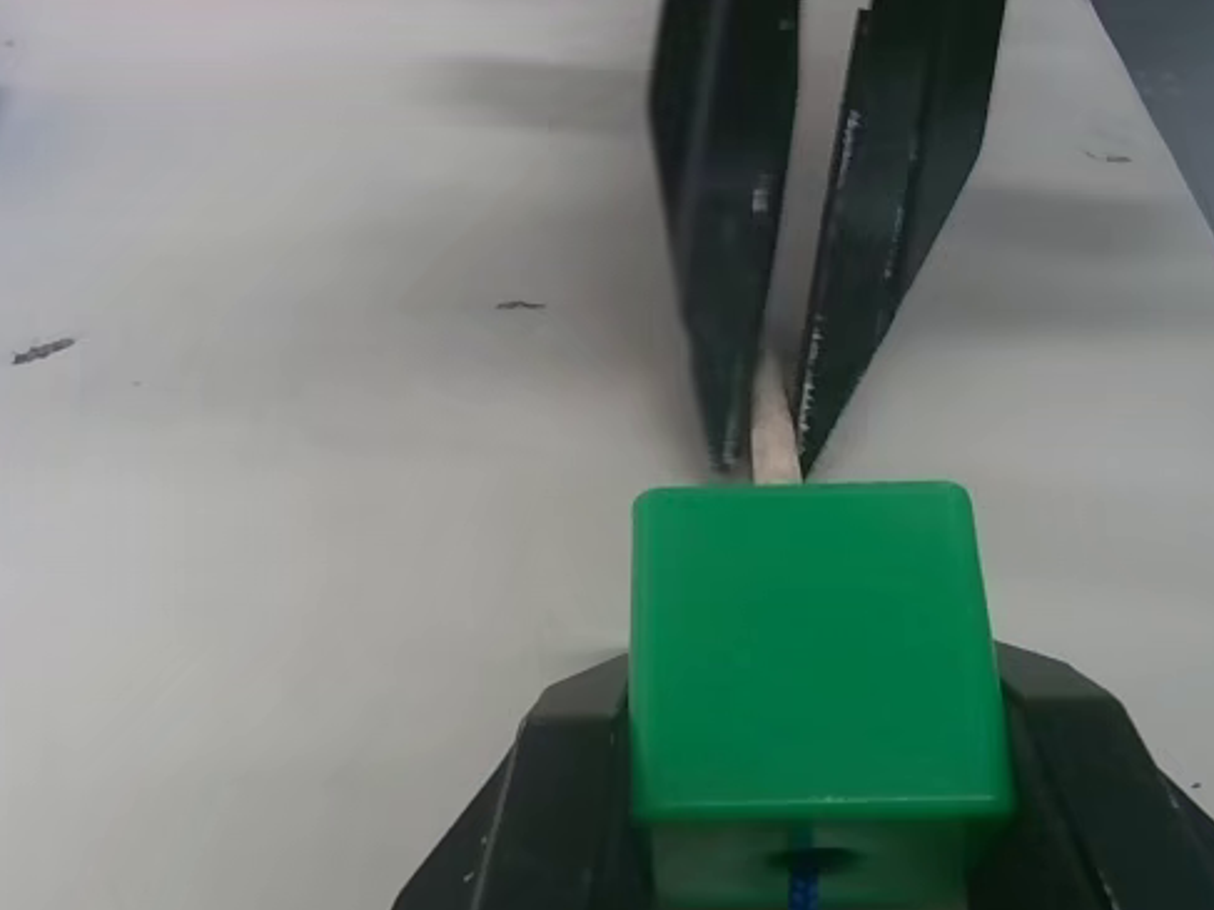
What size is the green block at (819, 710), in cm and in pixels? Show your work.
Real span ≈ 3.7 cm
Opposite edges: (816, 487), (823, 903)
Apparent span = sqrt((823 - 816)^2 + (903 - 487)^2) = 416 px
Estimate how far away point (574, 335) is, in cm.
13.1
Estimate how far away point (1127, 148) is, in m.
0.157
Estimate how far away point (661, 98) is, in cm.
10.9
